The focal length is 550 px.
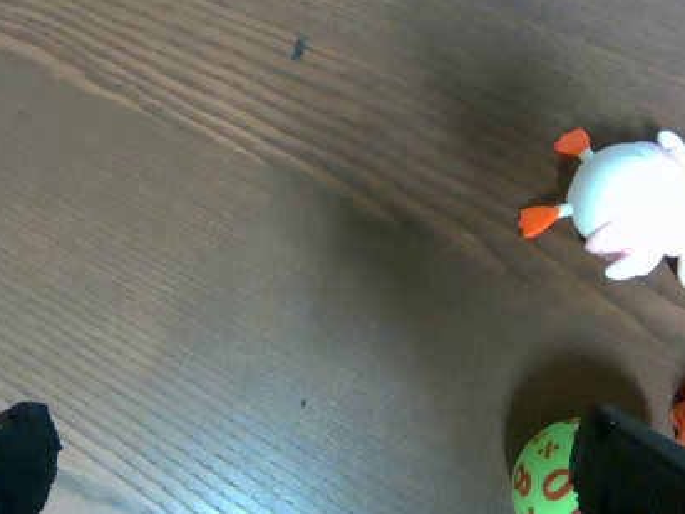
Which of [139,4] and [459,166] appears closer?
[459,166]

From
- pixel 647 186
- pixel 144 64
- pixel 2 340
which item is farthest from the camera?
pixel 144 64

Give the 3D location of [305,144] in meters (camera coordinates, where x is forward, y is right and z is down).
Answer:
(0.299, -0.021, -0.062)

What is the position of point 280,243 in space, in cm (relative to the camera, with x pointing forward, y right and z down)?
(28.8, -3.3, -0.7)

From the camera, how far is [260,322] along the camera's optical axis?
11.01 inches

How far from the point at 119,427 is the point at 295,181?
156mm

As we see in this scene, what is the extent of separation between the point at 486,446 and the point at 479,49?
21.2 centimetres

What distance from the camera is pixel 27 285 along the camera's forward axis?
28.4 centimetres

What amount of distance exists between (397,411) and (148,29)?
0.26m

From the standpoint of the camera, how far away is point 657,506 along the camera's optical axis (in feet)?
0.24

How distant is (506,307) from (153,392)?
18.4 cm

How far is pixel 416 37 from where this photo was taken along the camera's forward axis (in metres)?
0.31

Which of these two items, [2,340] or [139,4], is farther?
[139,4]

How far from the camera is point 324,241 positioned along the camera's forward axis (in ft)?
0.94

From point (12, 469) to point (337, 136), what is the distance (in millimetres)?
244

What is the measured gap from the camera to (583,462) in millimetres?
93

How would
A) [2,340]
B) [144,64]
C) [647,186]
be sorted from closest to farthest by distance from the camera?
[647,186] → [2,340] → [144,64]

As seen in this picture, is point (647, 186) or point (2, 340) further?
point (2, 340)

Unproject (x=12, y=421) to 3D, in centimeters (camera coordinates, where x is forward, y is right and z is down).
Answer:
(8.3, -5.2, 2.6)

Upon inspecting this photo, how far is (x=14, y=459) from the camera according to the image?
83 mm

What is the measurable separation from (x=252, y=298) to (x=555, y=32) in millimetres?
225

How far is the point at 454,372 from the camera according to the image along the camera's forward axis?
27.4cm

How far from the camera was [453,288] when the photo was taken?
0.926ft
